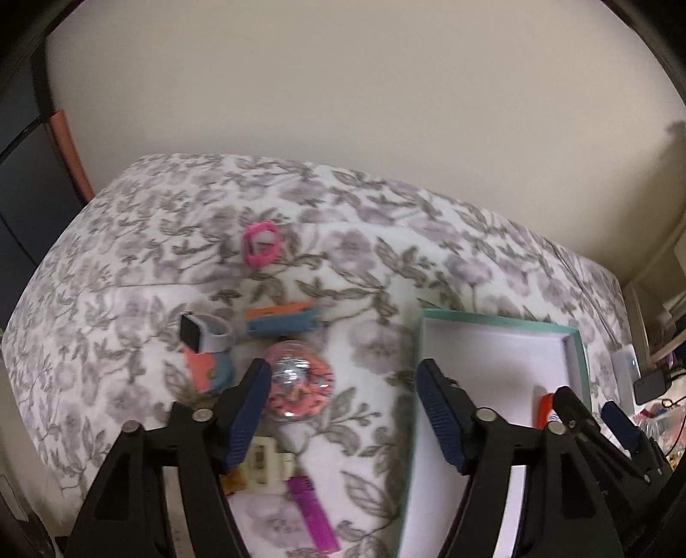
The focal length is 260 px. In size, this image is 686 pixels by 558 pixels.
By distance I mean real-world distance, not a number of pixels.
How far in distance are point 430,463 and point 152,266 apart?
417 millimetres

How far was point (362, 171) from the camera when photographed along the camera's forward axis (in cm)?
43.1

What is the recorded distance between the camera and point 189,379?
9.05 inches

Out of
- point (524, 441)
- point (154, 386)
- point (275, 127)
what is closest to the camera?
point (524, 441)

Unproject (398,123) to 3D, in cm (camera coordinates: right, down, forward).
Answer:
(9.1, -27.4, 35.2)

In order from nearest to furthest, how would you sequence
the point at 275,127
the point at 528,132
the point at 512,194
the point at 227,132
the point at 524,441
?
1. the point at 524,441
2. the point at 528,132
3. the point at 512,194
4. the point at 275,127
5. the point at 227,132

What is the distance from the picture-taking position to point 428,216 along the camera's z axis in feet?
1.207

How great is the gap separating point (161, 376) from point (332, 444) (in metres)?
0.192

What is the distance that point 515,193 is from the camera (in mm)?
359

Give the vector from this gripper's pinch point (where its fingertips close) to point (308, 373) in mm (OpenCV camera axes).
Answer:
(-28, 30, 80)

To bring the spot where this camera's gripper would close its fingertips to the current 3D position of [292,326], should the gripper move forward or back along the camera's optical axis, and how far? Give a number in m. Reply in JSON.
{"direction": "forward", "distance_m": 0.106}

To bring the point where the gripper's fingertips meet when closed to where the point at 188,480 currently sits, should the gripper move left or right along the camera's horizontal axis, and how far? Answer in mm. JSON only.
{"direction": "left", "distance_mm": 39}

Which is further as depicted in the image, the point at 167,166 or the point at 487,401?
the point at 167,166

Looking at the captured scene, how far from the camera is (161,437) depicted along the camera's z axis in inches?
2.36

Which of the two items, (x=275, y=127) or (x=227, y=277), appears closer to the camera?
(x=227, y=277)

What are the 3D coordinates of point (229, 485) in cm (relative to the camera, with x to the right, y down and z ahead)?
(-9.0, 15.2, 15.6)

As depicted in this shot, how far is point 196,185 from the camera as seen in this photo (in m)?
0.415

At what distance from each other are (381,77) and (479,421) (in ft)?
1.447

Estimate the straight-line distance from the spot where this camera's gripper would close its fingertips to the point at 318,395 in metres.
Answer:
0.093

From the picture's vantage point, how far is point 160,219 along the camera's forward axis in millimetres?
365

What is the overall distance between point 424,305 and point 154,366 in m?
0.311

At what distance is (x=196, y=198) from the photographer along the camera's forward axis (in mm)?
391

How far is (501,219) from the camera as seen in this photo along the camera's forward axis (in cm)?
37.8

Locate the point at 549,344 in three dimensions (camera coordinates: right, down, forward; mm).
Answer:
(264, 63, 254)

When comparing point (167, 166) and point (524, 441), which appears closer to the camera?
point (524, 441)

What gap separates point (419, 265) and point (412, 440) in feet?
0.669

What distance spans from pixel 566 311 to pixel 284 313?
38.6cm
